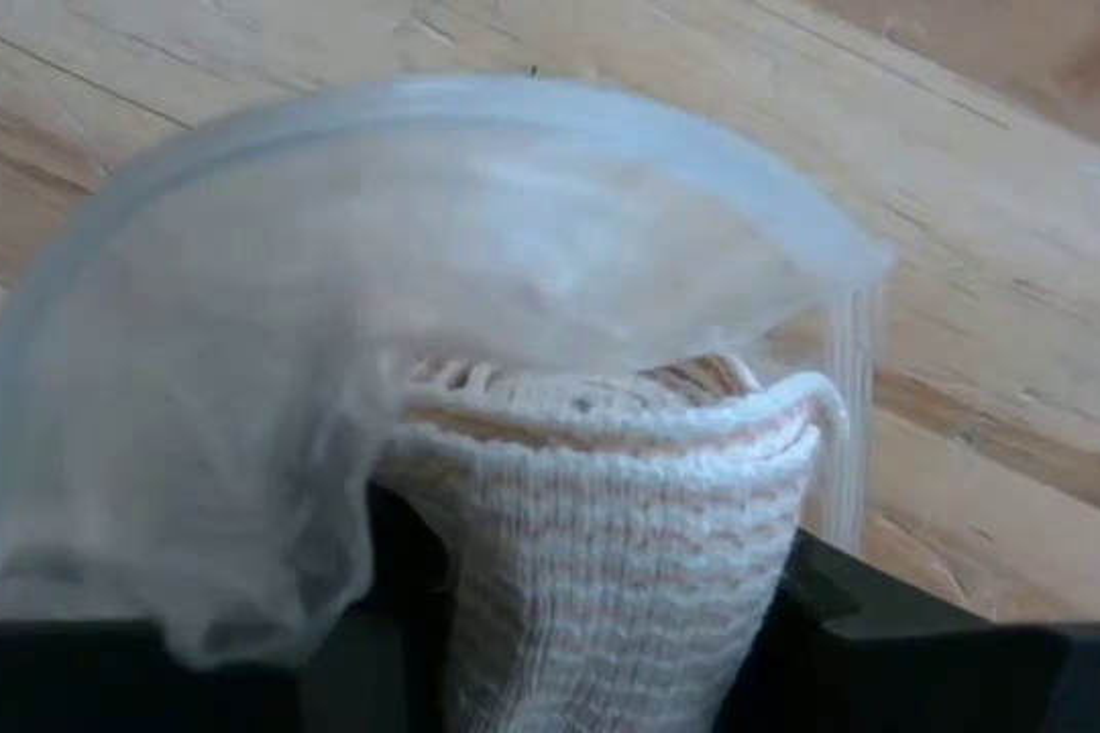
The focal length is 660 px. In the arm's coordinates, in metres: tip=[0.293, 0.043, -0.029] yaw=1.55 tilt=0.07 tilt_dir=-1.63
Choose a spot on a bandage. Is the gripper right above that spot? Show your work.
Bandage: pixel (624, 534)
Spot straight below the gripper: (564, 481)
Offset right in the picture ~ 0.005 m
Offset up in the picture ~ 0.019 m, after correcting for the viewing angle (in raw pixels, the point is below the landing spot)
Picture right, in the arm's axes = (cos(yaw), sin(yaw)) = (cos(1.55), sin(1.55)) = (0.021, 1.000)
Picture up, in the arm's axes = (-sin(yaw), cos(yaw)) = (-1.000, 0.021)
Move = offset right * picture right + offset up * picture up = 0.005 * (0.021, 1.000) + 0.019 * (-1.000, 0.021) = (-0.019, 0.005) m
Goal = tip + move = (0.293, 0.043) + (-0.019, 0.005) = (0.274, 0.048) m
Distance to move = sqrt((-0.019)**2 + 0.005**2) = 0.01965 m
Lined up (within 0.02 m)? 0.01965 < 0.02, so yes
